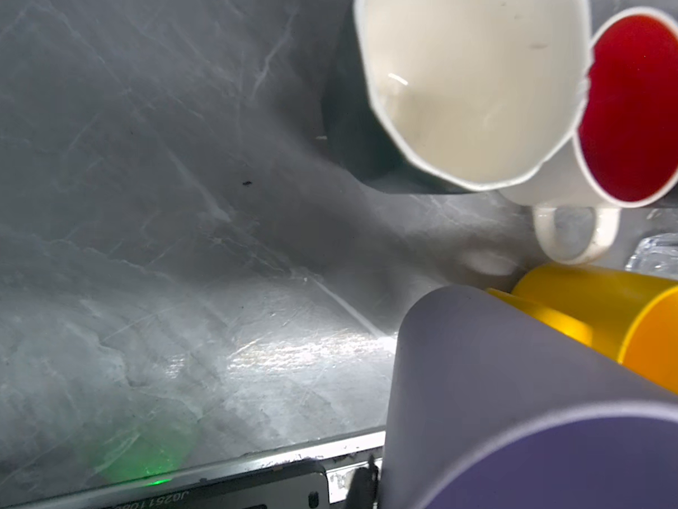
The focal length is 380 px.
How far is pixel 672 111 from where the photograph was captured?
17.9cm

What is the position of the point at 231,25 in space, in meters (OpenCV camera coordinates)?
(-0.053, -0.108, 0.205)

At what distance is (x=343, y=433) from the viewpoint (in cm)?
23.9

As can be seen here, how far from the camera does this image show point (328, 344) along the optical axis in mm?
231

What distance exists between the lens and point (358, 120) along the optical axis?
0.13m

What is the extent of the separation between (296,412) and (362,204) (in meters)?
0.13

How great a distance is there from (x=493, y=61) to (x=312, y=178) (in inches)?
4.26

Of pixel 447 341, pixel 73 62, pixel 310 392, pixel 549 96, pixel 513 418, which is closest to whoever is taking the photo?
pixel 513 418

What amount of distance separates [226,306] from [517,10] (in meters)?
0.19

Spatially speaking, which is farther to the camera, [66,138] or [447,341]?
[66,138]

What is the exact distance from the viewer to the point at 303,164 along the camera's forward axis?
0.716ft

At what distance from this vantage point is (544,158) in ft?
0.40

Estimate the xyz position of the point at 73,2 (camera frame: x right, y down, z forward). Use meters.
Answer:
(-0.118, -0.107, 0.193)

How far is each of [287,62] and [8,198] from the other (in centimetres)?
14.5

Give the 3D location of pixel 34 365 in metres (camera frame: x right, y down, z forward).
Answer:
(-0.149, 0.052, 0.204)

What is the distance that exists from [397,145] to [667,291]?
15.3cm

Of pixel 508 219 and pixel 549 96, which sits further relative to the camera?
pixel 508 219

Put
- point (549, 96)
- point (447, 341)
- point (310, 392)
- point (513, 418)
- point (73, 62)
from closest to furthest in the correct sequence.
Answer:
point (513, 418) < point (447, 341) < point (549, 96) < point (73, 62) < point (310, 392)

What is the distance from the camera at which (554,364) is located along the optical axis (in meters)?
0.07

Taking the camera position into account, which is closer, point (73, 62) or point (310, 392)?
point (73, 62)

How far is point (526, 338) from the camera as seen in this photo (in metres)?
0.09

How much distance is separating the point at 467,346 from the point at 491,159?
0.07 meters

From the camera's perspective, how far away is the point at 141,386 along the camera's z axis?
0.701 ft
